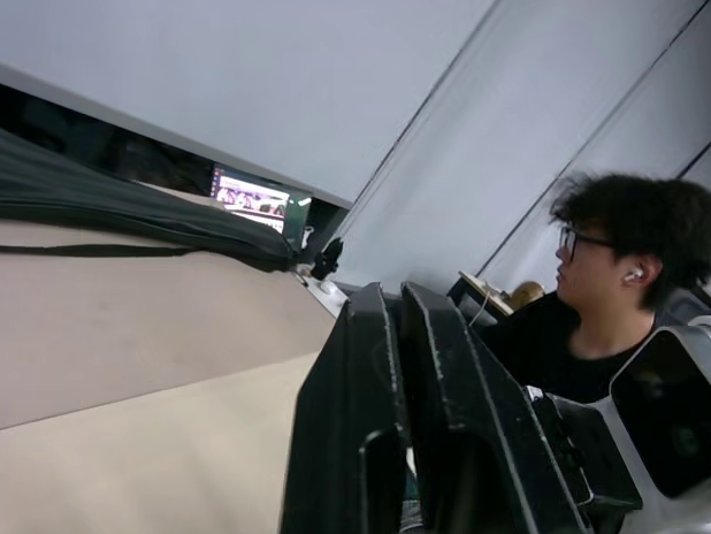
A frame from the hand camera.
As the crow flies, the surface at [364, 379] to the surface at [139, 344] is 0.382 m.
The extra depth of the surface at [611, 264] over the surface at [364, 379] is 0.663 m.
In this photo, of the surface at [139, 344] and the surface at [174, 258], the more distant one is the surface at [174, 258].
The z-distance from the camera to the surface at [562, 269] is 0.809 m.
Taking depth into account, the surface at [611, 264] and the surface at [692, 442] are 0.666 m apart.
